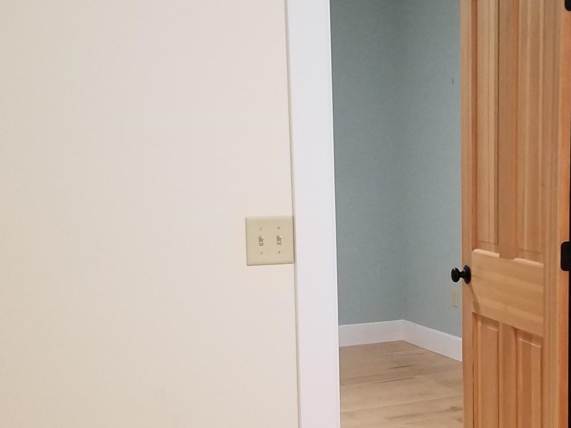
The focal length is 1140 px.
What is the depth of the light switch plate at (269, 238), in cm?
280.4
